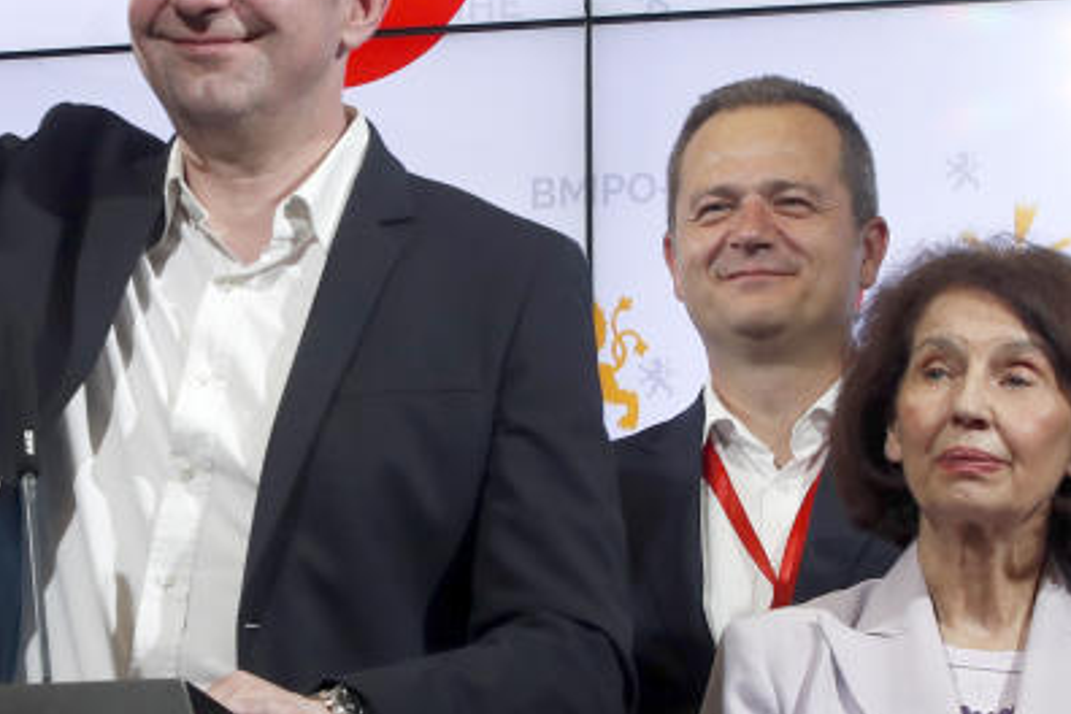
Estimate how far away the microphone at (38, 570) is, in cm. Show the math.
Edge pixels: (27, 428), (43, 684)
True size across the line of sight ≈ 20.1 cm
Size in the image = √((43 - 27)² + (684 - 428)²) = 256 px
Focal length ≈ 2590 px
Depth = focal length · true size / size in the image = 2590 · 20.1 / 256 = 203.4 cm
